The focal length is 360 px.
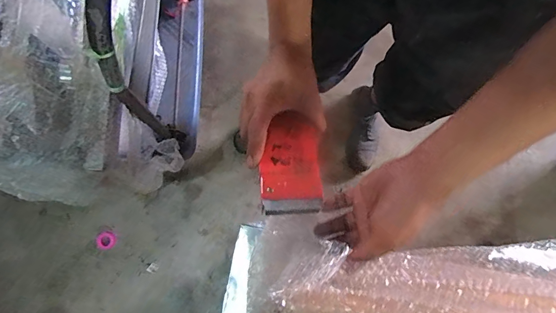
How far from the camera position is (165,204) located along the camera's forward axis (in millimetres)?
1199

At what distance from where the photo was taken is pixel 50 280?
1.132 m

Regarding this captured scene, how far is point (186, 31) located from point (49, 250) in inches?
32.32

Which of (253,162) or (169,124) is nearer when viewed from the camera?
(253,162)

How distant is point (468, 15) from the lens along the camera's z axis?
0.499 metres

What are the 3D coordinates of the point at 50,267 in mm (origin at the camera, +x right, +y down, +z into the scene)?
(-718, 349, 1134)

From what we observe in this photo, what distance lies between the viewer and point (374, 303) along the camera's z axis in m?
0.286

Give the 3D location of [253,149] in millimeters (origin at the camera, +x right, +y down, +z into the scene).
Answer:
(-28, -8, 403)

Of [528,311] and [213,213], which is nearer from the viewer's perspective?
[528,311]

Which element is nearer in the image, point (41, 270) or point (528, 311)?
point (528, 311)

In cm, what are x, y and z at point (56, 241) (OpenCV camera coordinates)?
(-71.5, 27.3, 115.7)

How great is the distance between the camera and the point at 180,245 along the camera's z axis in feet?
3.879

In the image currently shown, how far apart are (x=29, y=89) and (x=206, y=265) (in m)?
0.821

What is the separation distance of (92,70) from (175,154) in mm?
247

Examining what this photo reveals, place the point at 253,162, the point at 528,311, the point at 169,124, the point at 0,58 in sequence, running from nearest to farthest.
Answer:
the point at 528,311 < the point at 253,162 < the point at 0,58 < the point at 169,124

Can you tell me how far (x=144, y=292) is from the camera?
1147 millimetres

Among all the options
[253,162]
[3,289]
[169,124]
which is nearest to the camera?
[253,162]

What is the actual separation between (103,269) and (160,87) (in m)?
0.633

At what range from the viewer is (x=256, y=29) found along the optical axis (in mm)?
1315

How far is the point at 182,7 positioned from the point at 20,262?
0.954 meters

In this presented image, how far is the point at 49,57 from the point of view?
0.549 metres

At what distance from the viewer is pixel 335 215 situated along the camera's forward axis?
1.447 ft

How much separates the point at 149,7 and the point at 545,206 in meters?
1.427
